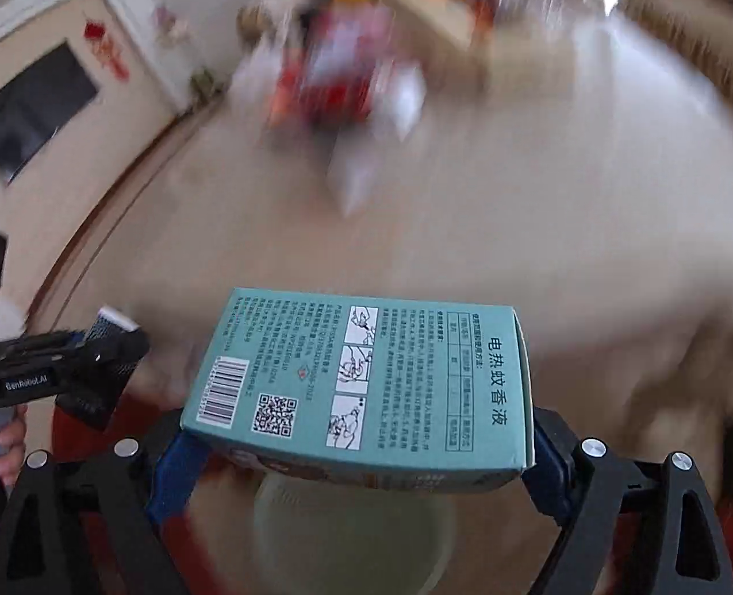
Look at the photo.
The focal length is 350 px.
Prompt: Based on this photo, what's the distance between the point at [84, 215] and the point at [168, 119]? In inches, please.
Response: 53.7 in.

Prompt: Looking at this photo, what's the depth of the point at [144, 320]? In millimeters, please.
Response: 267 mm.

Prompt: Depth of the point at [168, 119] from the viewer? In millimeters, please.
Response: 2872 mm.

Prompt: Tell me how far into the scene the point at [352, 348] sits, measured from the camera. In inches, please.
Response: 3.4 in.

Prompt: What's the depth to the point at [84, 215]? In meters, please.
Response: 2.216 m.

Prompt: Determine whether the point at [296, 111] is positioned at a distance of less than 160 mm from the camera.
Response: No.

